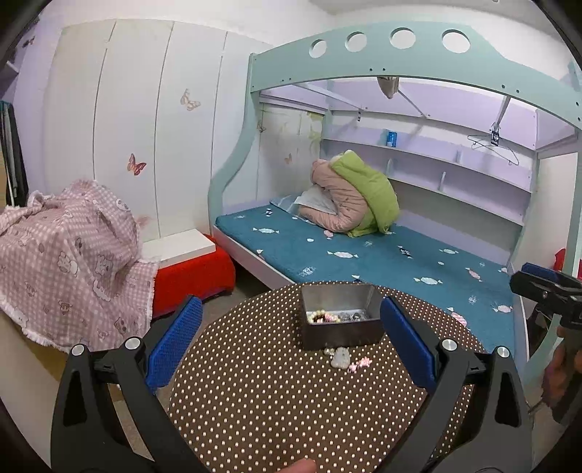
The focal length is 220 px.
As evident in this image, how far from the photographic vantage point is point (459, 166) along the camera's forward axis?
1.20 meters

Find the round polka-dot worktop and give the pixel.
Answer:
(276, 392)

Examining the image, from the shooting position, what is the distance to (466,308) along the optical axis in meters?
0.77

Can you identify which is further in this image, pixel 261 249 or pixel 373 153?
pixel 373 153

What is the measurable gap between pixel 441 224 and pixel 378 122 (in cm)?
99.6

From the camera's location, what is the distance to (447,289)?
0.92 metres

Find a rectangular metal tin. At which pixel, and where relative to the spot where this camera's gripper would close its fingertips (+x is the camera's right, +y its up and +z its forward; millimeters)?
(340, 333), offset (76, -118, 184)

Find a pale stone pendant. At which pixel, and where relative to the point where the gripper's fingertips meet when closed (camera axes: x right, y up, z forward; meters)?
(340,358), offset (0.077, -0.160, 0.177)

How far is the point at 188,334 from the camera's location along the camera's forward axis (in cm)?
9.1

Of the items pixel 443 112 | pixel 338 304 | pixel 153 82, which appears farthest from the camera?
pixel 443 112

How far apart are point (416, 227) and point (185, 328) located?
1878 mm

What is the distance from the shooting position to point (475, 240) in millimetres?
1264

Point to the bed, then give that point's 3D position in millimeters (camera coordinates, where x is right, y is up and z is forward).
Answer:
(382, 254), at (543, -122, 1252)

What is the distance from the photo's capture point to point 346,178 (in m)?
1.43

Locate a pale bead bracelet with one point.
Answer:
[315, 316]

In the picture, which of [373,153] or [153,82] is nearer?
[153,82]

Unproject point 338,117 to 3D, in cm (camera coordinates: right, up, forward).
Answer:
(45.4, 111.3, 189.6)

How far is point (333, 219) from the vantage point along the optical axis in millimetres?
1469

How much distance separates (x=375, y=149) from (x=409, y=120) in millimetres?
394

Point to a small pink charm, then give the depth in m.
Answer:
[359, 363], 0.298 m

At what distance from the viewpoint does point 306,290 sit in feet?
1.26

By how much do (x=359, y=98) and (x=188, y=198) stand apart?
1643mm

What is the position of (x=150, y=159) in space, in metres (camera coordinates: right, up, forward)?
(-0.839, 0.442, 1.083)
